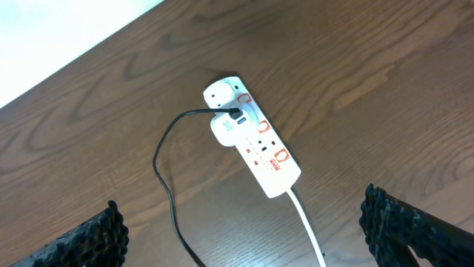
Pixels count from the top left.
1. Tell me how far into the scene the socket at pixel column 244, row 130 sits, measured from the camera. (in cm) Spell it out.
Thirty-five centimetres
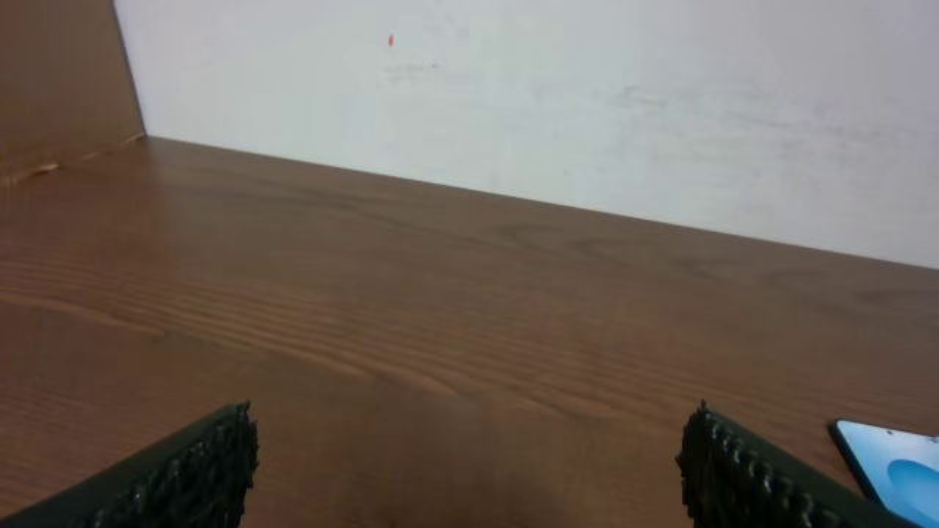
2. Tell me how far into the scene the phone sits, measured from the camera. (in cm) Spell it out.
Thirty-one centimetres
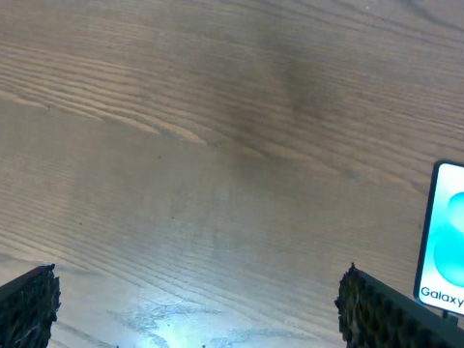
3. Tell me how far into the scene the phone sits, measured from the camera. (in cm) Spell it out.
Thirty-three centimetres
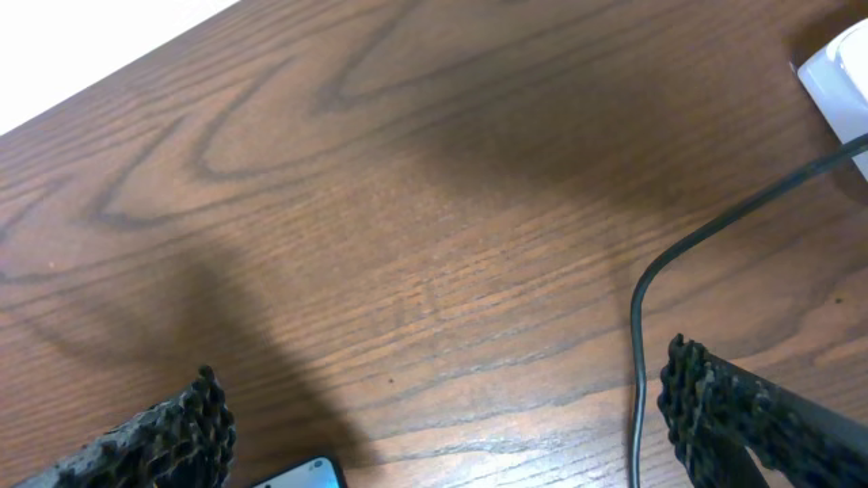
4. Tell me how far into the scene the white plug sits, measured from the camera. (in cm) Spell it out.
Twenty-one centimetres
